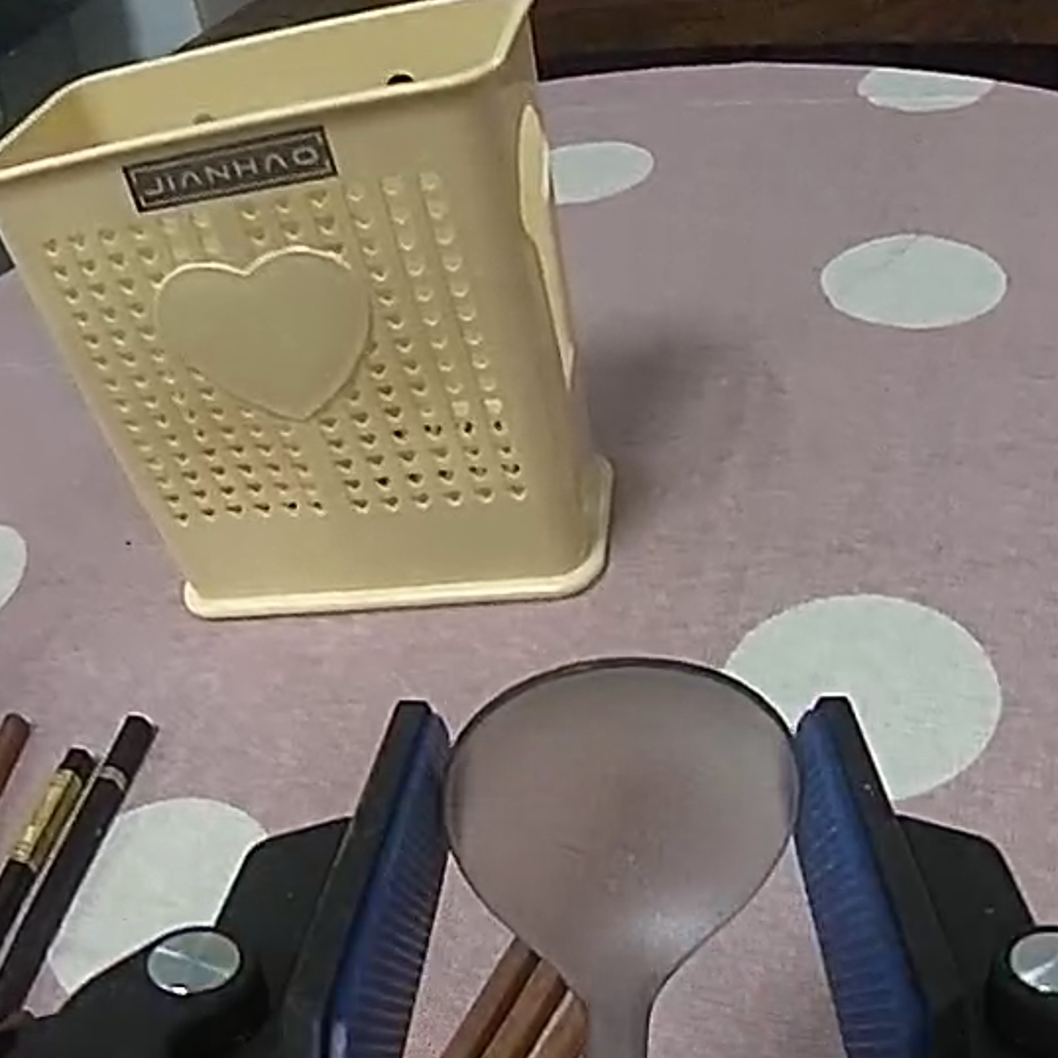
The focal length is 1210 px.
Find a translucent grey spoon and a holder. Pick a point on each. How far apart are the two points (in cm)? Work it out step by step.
Translucent grey spoon: at (622, 832), depth ≈ 11.7 cm
Holder: at (307, 341), depth ≈ 29.0 cm
Gap in the image plane ≈ 9.9 cm
Depth gap = 29.0 − 11.7 = 17.3 cm
Distance = √(gap in the image plane² + depth gap²) = √(9.9² + 17.3²) = 19.9 cm
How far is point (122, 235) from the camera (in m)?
0.273
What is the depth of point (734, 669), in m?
0.305
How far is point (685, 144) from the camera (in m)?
0.581
